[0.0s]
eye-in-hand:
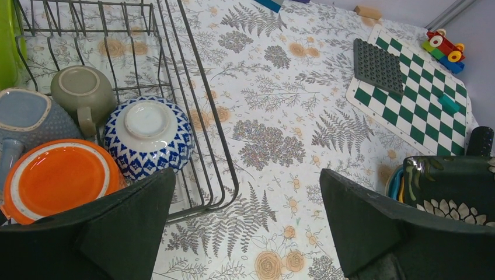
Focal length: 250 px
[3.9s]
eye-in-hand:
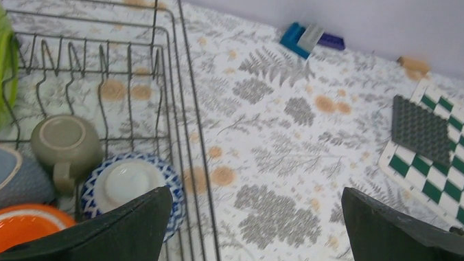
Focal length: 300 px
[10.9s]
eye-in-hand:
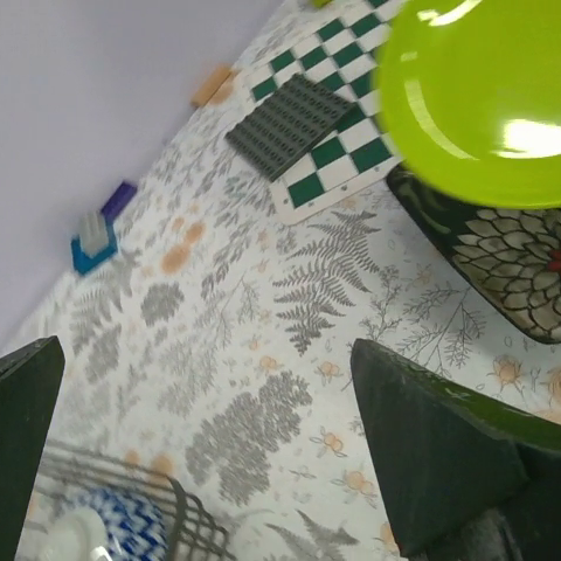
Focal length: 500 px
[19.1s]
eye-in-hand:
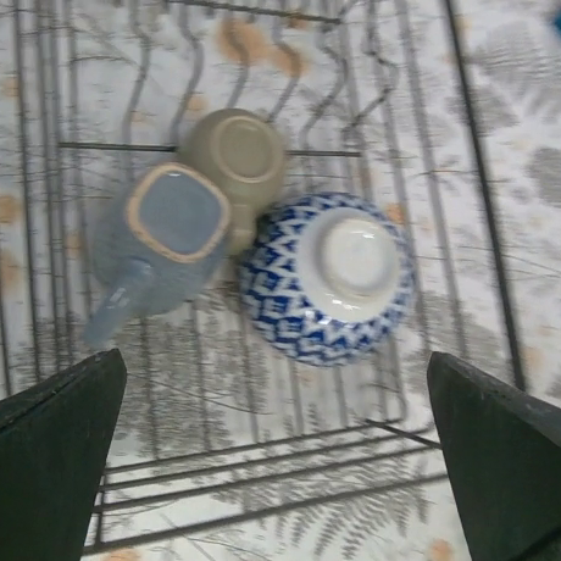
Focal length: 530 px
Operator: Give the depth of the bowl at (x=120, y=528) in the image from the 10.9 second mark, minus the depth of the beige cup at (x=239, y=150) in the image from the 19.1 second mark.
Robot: 8.5 cm
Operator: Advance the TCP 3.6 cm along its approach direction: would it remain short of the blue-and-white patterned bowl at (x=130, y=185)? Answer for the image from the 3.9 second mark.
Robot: yep
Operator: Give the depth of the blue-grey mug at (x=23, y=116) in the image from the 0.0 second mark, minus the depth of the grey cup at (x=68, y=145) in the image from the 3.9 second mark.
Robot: -7.5 cm
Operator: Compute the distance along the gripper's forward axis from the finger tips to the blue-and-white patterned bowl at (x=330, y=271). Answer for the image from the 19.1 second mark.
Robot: around 11.9 cm
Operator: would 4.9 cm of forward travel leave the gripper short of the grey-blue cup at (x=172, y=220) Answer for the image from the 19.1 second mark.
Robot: yep
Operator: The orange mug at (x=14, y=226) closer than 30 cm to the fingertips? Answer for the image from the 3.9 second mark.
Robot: yep
